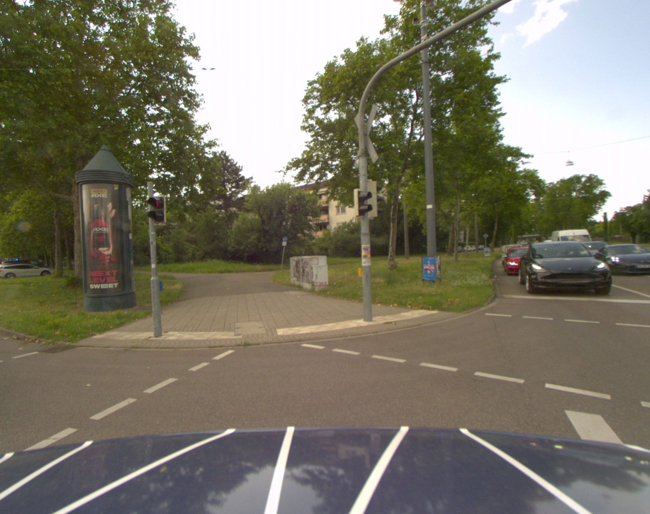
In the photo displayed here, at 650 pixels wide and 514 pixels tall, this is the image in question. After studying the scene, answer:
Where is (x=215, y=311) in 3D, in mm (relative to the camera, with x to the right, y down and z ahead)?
(-3541, 1741, 10394)

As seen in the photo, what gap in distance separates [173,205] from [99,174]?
672 cm

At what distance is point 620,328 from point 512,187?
3623cm

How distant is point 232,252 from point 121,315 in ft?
92.6

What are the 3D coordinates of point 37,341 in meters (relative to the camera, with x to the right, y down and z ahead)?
(-6.20, 1.81, 6.61)

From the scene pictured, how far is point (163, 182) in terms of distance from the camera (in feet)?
53.3

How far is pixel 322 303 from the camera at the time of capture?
1130 cm

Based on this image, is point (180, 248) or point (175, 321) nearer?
point (175, 321)

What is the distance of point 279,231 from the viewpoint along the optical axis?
3232 centimetres

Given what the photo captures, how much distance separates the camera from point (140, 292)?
1465cm

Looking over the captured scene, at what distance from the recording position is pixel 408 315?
8.84m

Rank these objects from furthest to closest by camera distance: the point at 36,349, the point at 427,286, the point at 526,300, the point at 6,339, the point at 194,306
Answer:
the point at 427,286
the point at 194,306
the point at 526,300
the point at 6,339
the point at 36,349

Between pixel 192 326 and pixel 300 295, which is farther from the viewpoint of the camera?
pixel 300 295

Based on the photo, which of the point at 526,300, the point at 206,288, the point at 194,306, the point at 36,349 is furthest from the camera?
the point at 206,288

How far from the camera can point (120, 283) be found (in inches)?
393

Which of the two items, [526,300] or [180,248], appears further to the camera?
[180,248]

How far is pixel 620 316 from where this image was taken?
819 centimetres

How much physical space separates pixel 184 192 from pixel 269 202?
1176 centimetres

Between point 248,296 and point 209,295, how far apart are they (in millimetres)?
2342

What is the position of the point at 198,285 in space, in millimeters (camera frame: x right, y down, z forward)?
(-7540, 1664, 19145)

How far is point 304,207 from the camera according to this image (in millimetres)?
34673

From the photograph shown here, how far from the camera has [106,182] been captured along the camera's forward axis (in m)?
9.65

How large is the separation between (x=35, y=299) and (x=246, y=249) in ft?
70.2
